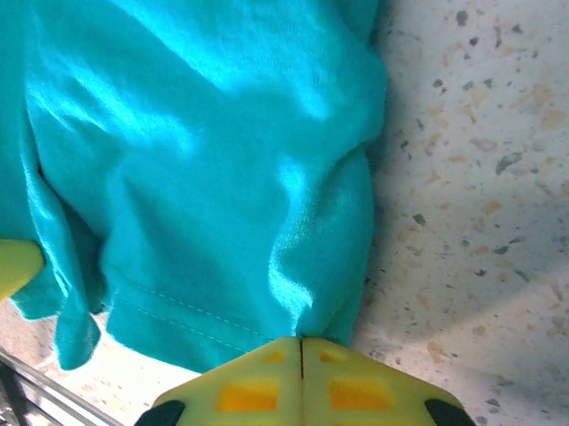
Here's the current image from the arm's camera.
Give the depth of point x=221, y=369 relative to the camera. Measure in centimeters. Leave out the unit.

7.5

Is point x=250, y=65 more than 4 centimetres from where the picture was taken?

Yep

Camera-to-point x=131, y=335 range (centimeters)? Leave out the unit.

14.2

Which is closer: point x=251, y=270, point x=102, y=206?

point x=251, y=270

If you stretched a string from point x=102, y=206 straight to point x=251, y=270, how long would it be (centimeters)? Leave out the unit.

6.6

How far off is point x=237, y=88 from whoever took this picture (centimeters)? Leave out the unit.

9.0

Tell me the distance between the camera and point x=93, y=305. Measure in centimeters. Leave out the unit.

16.7

What is the direct line distance between point x=93, y=305 and point x=250, y=65 (centimeters)? Leave out the unit.

13.2

